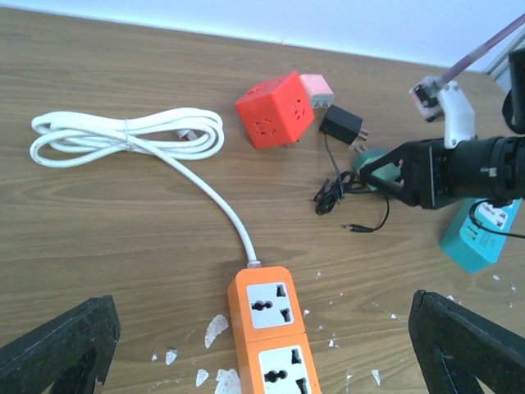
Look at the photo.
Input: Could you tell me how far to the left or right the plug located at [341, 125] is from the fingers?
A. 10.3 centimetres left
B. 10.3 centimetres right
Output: B
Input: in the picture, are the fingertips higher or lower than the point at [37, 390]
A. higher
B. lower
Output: A
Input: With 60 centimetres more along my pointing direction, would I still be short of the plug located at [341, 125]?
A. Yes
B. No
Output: B
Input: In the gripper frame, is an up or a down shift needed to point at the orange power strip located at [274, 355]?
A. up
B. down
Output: B
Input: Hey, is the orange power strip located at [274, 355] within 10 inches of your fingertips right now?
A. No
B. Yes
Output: B
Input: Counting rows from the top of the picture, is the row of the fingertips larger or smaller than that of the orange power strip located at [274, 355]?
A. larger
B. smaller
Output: B
